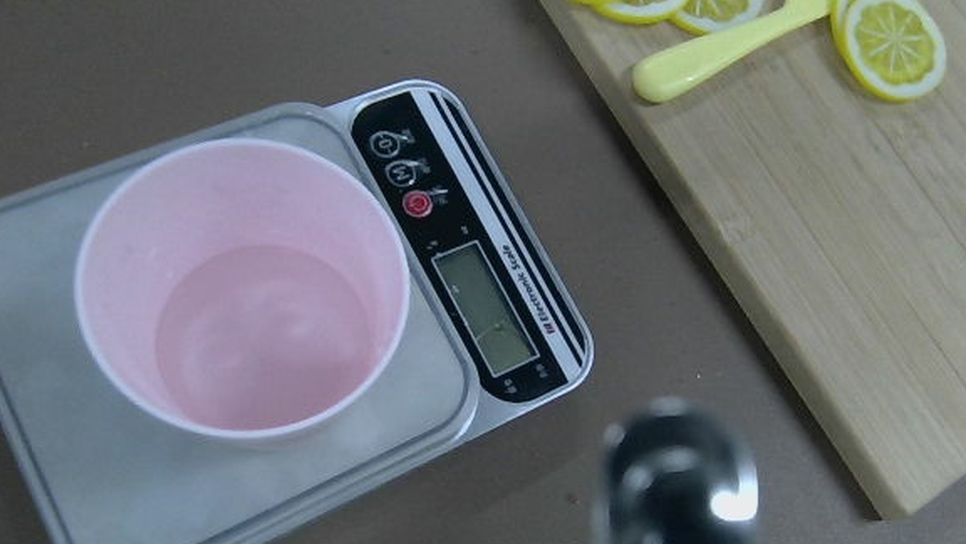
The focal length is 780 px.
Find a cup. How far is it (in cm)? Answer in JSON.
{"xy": [244, 277], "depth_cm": 24.7}
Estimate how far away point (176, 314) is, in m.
0.236
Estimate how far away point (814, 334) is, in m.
0.337
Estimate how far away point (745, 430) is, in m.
0.337
